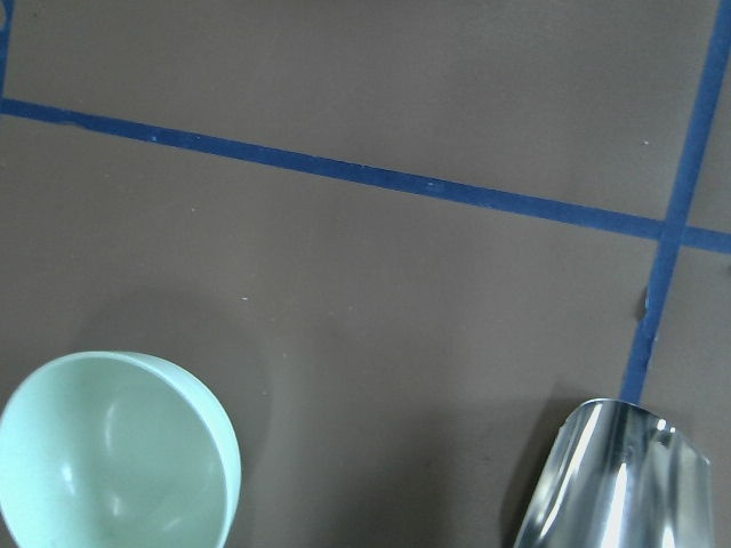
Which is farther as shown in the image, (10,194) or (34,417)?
(10,194)

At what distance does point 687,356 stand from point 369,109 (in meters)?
0.208

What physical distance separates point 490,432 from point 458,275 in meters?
0.087

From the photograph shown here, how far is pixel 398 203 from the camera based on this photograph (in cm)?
28.8

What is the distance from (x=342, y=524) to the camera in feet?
1.001

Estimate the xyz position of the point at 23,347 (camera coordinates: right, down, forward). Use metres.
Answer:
(-0.220, 0.048, 0.337)

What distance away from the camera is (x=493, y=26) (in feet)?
0.894

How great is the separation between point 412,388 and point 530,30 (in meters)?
0.198

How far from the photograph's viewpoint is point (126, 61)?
311mm

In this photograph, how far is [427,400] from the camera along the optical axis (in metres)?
0.292

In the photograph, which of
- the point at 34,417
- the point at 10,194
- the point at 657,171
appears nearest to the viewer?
the point at 657,171

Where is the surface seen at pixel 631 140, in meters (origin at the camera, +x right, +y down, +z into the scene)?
(0.132, -0.066, 0.264)

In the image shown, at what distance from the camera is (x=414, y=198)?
11.25 inches

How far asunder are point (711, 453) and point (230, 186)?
29.3cm

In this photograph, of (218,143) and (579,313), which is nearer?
(579,313)

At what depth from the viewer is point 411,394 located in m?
0.293

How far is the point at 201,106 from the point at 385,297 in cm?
15.2

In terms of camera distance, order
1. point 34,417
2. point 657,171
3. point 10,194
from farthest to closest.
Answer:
point 10,194 → point 34,417 → point 657,171

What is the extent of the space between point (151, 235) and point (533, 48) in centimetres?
23.8

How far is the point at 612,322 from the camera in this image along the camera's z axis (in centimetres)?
27.1

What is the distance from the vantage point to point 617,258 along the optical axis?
0.882 ft

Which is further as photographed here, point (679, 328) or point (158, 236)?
point (158, 236)

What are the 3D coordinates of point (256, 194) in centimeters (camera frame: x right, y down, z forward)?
(-6.3, -4.4, 30.2)
